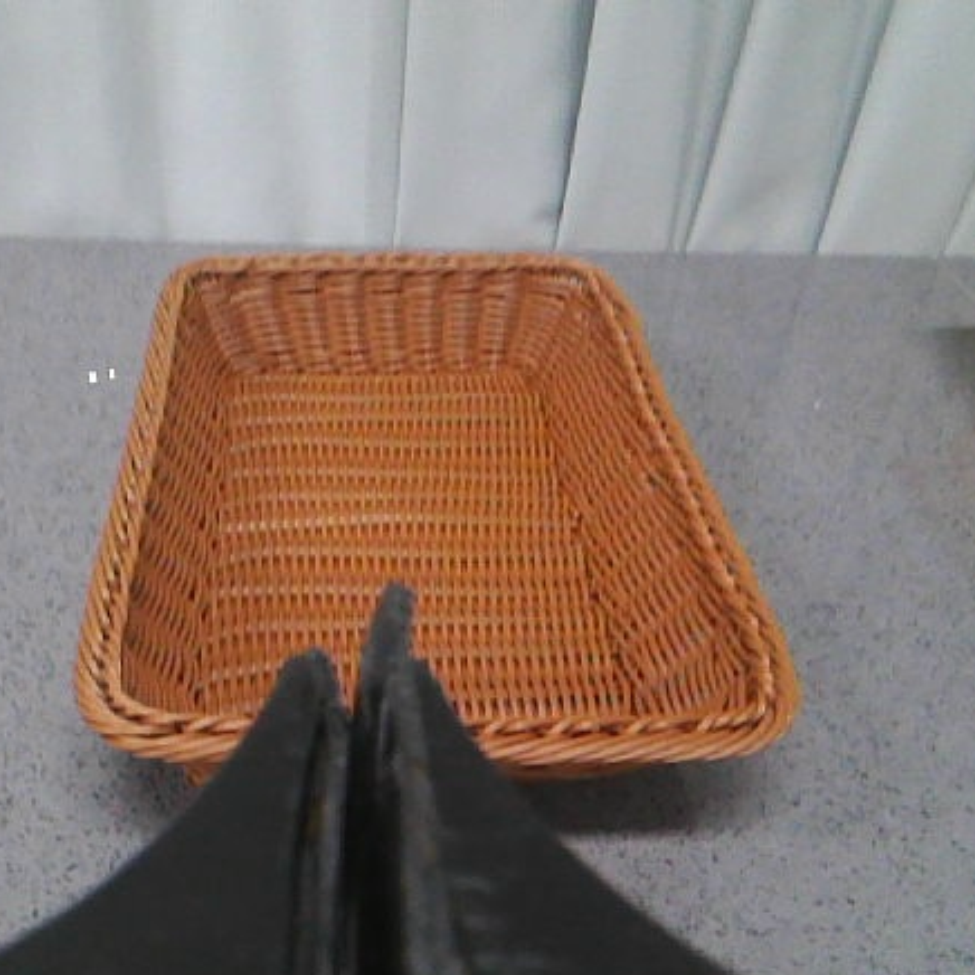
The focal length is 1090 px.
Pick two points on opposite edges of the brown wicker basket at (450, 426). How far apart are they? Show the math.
Real size ≈ 24.3 cm
Edges: (110, 515), (723, 515)
Apparent size = 723 - 110 = 613 px
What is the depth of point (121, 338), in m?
0.67
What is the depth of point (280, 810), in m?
0.08
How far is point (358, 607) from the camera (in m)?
0.47
